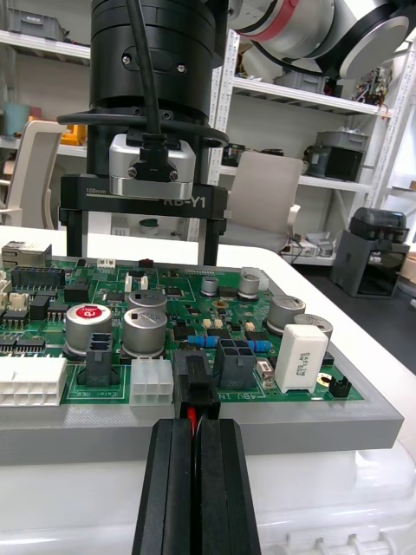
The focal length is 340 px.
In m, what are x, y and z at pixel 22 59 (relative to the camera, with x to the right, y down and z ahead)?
(-1.190, -1.413, 2.186)

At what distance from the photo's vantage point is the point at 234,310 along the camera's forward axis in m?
0.195

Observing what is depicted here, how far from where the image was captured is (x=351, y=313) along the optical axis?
246.8 cm

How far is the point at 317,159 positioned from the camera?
2.785 meters

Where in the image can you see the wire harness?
(191,414)

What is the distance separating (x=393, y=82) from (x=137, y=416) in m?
3.306

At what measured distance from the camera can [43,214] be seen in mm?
1375

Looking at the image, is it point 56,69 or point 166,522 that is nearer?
point 166,522

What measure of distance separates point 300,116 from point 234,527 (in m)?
3.201

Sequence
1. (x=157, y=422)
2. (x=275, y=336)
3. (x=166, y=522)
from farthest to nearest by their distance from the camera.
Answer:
(x=275, y=336) > (x=157, y=422) > (x=166, y=522)

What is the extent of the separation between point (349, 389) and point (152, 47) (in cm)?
21.8

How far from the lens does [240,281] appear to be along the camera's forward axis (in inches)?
8.32

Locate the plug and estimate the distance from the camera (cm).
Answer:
(196, 381), 10.7 cm

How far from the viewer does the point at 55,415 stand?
105 millimetres

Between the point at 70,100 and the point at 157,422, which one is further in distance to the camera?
the point at 70,100

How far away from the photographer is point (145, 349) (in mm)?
135

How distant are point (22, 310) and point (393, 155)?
10.501 feet

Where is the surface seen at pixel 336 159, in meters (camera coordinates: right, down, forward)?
(1.051, -0.937, 2.702)

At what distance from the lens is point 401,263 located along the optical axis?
112.59 inches
